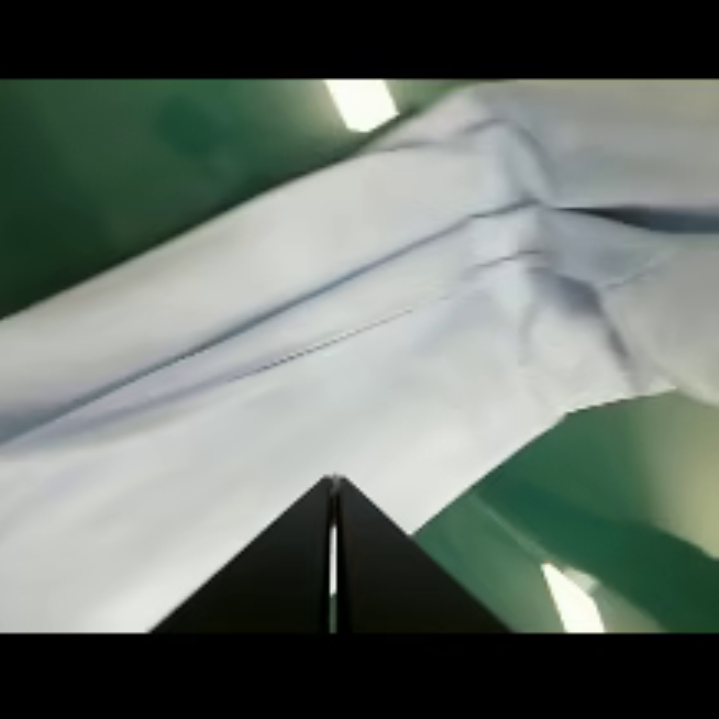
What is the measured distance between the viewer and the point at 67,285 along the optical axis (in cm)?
26.7

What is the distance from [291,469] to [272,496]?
0.014 m

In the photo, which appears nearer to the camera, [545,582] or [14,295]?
[14,295]

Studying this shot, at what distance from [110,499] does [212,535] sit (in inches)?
1.80

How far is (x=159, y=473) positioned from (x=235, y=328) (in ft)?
0.203

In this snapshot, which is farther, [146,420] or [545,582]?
[545,582]

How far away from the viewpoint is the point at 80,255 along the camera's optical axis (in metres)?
0.269

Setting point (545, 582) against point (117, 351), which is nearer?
point (117, 351)

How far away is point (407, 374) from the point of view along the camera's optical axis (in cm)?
35.7

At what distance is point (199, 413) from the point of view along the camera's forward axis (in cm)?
30.1

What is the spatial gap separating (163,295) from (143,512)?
0.267 ft

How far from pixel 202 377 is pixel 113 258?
0.182 feet

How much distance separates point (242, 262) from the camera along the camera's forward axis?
30.0cm

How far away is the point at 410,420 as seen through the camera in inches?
14.24

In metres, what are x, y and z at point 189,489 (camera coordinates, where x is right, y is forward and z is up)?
(-0.065, 0.302, -0.050)

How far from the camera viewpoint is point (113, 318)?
10.84 inches

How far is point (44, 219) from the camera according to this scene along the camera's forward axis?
0.261 metres

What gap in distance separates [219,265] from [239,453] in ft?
0.245

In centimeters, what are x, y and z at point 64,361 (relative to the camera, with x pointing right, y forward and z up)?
(-10.1, 26.8, -0.1)

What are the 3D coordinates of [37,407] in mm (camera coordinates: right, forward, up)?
(-109, 265, -16)

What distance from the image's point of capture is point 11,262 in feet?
0.841
